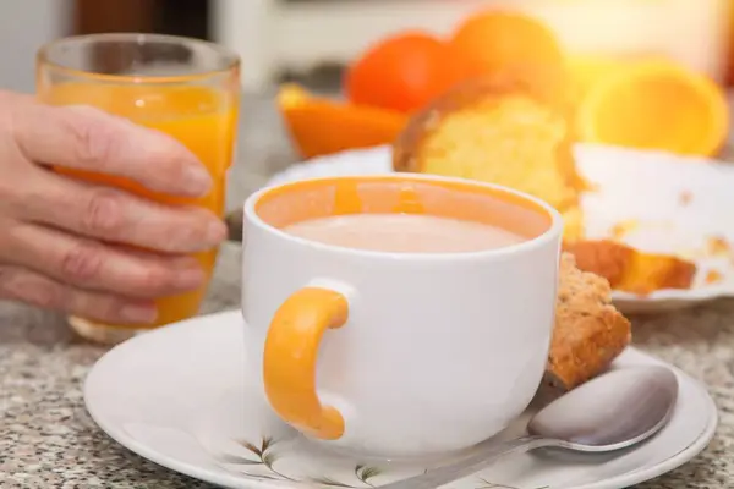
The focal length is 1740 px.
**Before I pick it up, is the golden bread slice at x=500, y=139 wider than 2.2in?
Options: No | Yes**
Yes

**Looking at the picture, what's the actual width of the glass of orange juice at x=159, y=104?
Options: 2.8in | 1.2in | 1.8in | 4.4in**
2.8in

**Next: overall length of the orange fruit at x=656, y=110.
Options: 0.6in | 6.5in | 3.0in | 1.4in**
3.0in

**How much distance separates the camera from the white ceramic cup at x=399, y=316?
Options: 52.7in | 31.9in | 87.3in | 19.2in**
19.2in

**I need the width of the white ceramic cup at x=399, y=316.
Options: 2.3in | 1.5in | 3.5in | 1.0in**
3.5in

